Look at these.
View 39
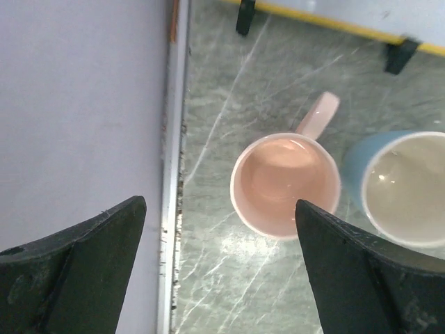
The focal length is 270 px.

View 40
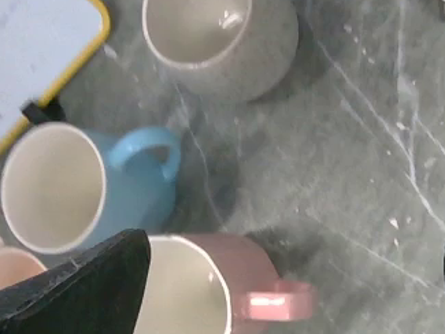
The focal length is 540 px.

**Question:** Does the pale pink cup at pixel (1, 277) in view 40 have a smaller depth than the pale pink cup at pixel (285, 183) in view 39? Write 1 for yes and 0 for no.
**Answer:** 0

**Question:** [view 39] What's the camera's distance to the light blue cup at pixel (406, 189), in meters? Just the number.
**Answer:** 0.266

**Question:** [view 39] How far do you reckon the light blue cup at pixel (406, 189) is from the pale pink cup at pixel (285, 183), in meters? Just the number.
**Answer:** 0.118

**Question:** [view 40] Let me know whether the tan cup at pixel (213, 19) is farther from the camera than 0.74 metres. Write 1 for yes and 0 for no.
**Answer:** 0

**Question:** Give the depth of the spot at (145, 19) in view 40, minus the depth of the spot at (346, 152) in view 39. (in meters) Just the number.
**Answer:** 0.071

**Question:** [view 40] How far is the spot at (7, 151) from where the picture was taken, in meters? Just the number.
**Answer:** 0.513

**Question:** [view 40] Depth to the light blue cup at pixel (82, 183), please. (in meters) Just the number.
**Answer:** 0.419

